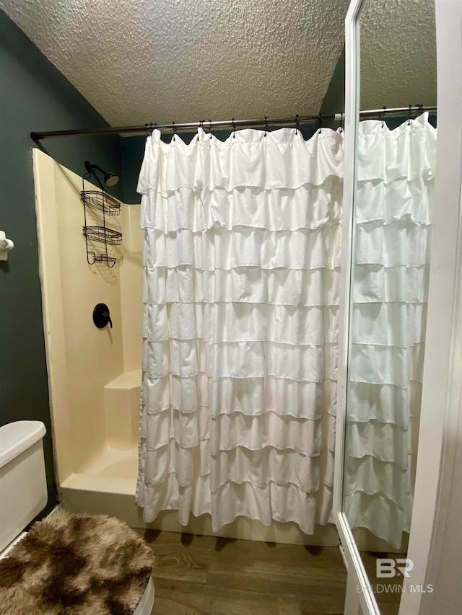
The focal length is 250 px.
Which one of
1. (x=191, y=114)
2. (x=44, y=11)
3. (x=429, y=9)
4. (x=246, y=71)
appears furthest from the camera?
(x=191, y=114)

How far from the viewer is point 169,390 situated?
123 cm

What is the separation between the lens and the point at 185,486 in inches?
46.9

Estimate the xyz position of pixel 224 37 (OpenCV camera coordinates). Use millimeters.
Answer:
(-30, -1197, 1084)

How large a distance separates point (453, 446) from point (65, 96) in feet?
6.83

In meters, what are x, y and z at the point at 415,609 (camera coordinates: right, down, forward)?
(0.34, 0.55, 0.45)

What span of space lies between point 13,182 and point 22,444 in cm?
105

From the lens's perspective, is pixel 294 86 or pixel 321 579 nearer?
pixel 321 579

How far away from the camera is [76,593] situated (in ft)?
2.22

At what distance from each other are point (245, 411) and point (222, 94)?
5.72 feet

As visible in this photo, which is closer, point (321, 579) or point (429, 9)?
point (429, 9)

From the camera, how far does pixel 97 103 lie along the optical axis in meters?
1.51

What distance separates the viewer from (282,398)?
3.76 feet

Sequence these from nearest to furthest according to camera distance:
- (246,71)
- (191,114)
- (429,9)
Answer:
(429,9) → (246,71) → (191,114)

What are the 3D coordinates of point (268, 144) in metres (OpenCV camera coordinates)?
(0.16, -0.71, 1.07)

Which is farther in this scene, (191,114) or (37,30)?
(191,114)

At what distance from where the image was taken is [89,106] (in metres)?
1.52

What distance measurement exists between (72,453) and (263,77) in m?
2.29

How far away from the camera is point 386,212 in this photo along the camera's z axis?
2.64 feet

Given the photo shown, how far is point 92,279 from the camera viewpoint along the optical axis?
1.58 m

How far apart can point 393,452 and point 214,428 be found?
71 cm

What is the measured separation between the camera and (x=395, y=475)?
71 cm

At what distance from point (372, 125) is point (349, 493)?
123 centimetres
